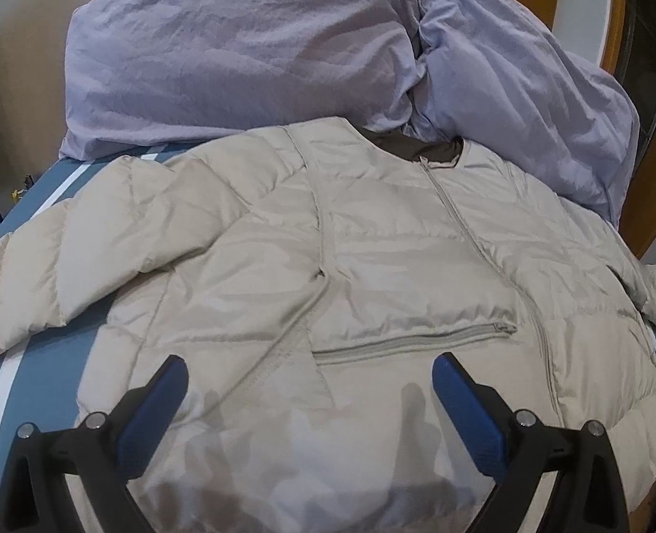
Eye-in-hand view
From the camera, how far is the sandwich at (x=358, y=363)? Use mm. not visible
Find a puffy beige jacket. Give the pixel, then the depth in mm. (x=361, y=261), 205 millimeters
